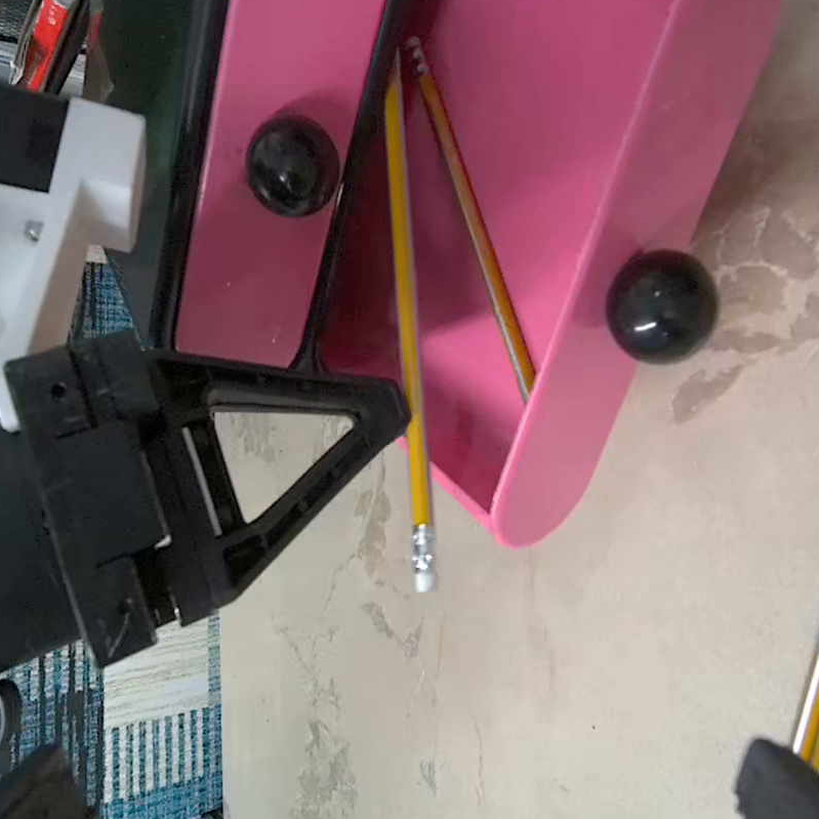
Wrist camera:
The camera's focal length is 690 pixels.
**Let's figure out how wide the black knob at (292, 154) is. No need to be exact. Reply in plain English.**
Close to 3 centimetres.

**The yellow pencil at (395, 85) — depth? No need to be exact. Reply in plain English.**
About 27 centimetres.

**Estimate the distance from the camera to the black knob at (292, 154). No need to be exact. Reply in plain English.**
Maybe 23 centimetres.

